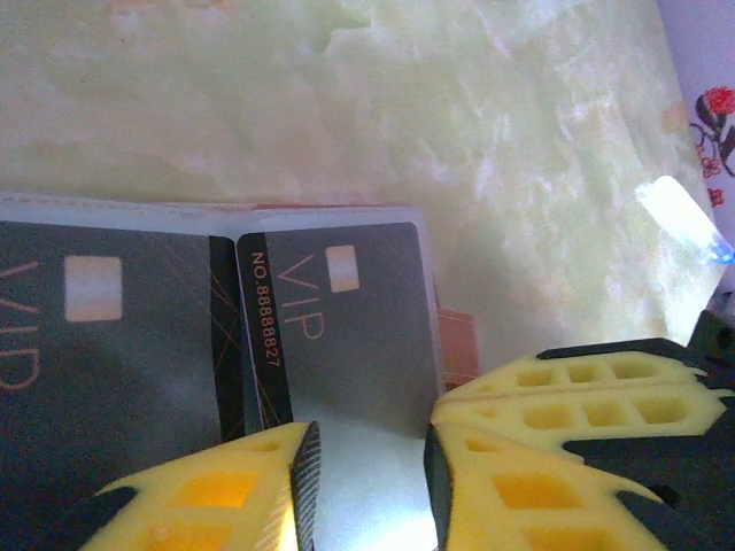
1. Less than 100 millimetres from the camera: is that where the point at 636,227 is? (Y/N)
N.
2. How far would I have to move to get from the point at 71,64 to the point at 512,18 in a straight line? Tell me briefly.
~200 millimetres
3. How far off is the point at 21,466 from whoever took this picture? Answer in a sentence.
The camera is 65 millimetres from the point at 21,466.
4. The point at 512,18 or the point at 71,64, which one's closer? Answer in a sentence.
That would be the point at 71,64.
